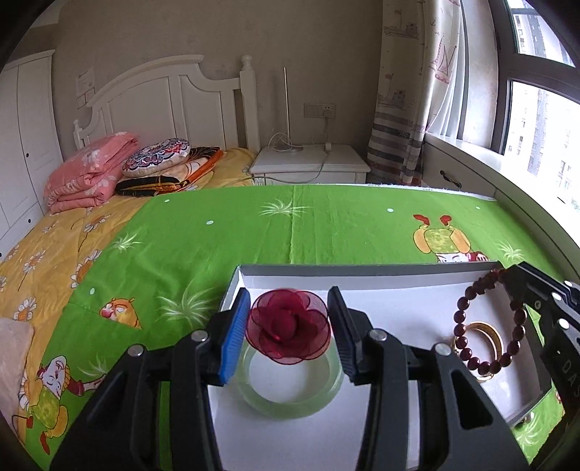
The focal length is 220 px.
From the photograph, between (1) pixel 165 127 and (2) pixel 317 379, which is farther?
(1) pixel 165 127

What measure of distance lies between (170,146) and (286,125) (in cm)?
63.6

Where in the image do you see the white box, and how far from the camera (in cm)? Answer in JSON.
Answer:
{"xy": [363, 275], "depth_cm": 19.4}

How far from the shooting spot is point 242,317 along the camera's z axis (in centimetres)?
9.7

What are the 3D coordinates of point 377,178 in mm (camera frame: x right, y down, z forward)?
(417, -283, 970)

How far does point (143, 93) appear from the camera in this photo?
95.6 cm

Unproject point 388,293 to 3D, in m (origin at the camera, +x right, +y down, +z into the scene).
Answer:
(0.096, 0.052, 0.196)

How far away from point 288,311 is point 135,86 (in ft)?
5.316

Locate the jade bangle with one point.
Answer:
(290, 406)

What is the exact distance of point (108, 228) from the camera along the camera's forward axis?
0.641m

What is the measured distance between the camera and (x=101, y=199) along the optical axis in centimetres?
85.7

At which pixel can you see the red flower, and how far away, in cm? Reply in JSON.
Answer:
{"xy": [288, 326], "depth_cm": 9.6}

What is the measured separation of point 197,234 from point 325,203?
0.642 ft

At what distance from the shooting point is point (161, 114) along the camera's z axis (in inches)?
41.77

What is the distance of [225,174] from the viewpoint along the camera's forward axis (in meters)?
0.945

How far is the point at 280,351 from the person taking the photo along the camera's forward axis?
94 millimetres

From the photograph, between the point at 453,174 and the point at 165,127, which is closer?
the point at 453,174

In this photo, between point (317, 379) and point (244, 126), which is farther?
point (244, 126)

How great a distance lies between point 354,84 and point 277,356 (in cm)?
131.9

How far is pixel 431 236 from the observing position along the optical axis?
269 mm
